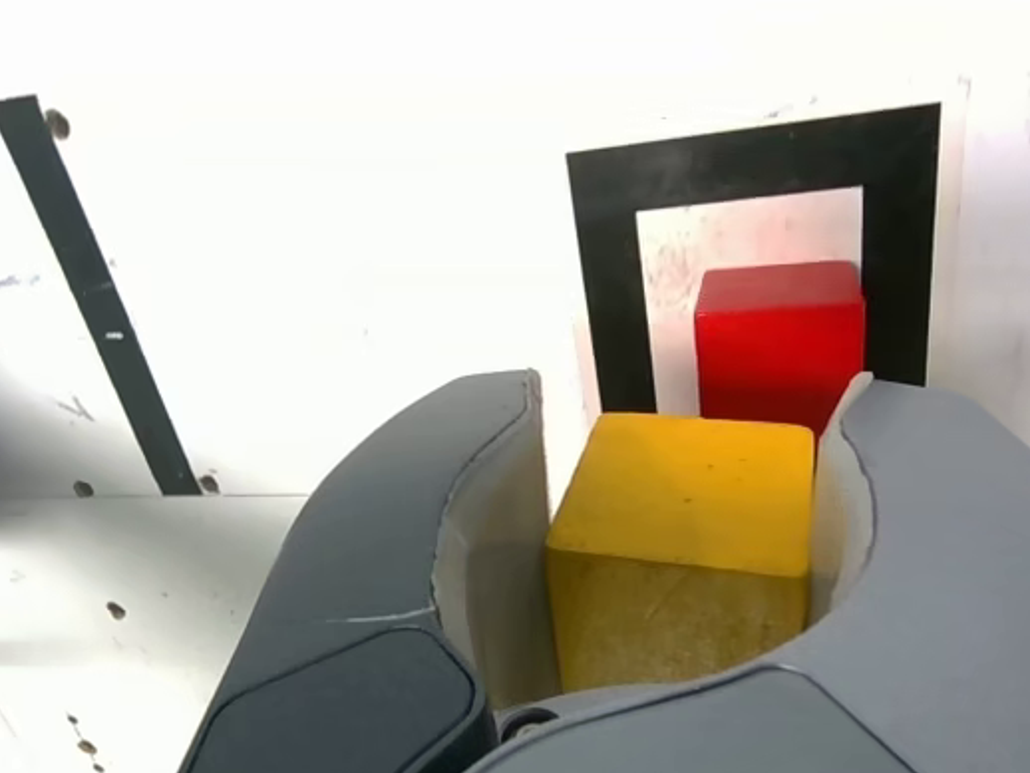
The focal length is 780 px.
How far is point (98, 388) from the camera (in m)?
0.300
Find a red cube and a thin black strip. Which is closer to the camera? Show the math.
Red cube: at (778, 330), depth ~ 19.0 cm
Thin black strip: at (18, 118), depth ~ 25.4 cm
Compare the depths: 19.0 < 25.4
Closer: red cube
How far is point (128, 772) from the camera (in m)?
0.422
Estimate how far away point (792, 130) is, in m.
0.204
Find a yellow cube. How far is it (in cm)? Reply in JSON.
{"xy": [677, 541], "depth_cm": 11.8}
